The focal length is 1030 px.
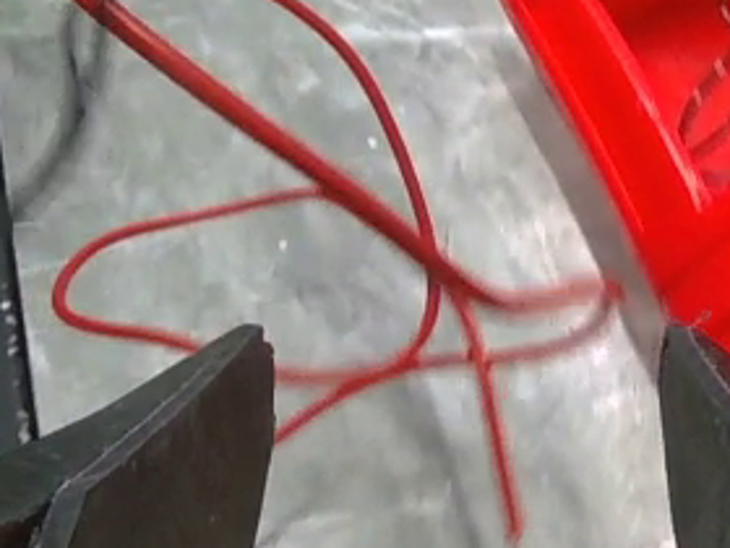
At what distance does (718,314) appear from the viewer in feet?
0.802

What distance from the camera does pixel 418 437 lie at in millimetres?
287

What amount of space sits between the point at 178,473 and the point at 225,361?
0.023m

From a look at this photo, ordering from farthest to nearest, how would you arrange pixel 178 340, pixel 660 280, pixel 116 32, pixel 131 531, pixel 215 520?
pixel 116 32
pixel 178 340
pixel 660 280
pixel 215 520
pixel 131 531

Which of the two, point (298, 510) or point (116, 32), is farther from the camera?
point (116, 32)

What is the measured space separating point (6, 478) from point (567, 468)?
20.2 cm

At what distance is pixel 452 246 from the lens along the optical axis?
312 mm

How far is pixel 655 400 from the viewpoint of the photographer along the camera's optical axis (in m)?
0.279

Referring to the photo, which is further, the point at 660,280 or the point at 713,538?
the point at 660,280

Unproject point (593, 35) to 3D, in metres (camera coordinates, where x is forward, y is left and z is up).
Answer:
(0.284, -0.065, 0.068)

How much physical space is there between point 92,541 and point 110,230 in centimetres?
25.5

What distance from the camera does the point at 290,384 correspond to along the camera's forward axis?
0.987 feet

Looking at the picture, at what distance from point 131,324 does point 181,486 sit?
0.702 ft

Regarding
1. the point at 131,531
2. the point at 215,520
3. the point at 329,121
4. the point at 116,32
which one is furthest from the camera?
the point at 116,32

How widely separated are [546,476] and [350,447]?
5.5cm

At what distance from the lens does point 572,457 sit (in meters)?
0.277

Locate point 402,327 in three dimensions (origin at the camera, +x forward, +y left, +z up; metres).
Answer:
(0.303, -0.012, -0.016)

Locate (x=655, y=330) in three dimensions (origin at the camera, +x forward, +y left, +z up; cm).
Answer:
(28.8, -8.4, -1.6)

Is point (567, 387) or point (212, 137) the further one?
point (212, 137)

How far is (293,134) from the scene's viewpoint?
0.340 m

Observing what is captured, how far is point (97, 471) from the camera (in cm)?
9.6

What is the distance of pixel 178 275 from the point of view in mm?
324

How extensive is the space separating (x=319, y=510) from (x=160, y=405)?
0.575ft
